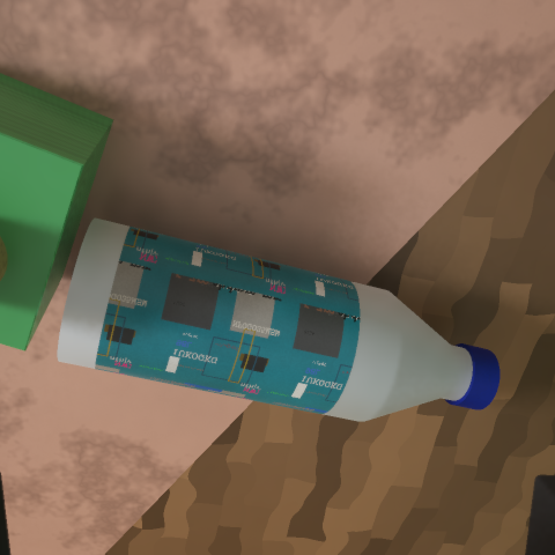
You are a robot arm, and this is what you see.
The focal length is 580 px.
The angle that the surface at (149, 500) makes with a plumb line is 89 deg.
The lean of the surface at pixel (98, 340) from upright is 88 deg.
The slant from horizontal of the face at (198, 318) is 32 deg.
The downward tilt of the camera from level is 60 deg.
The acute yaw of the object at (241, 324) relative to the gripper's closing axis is 17 deg.
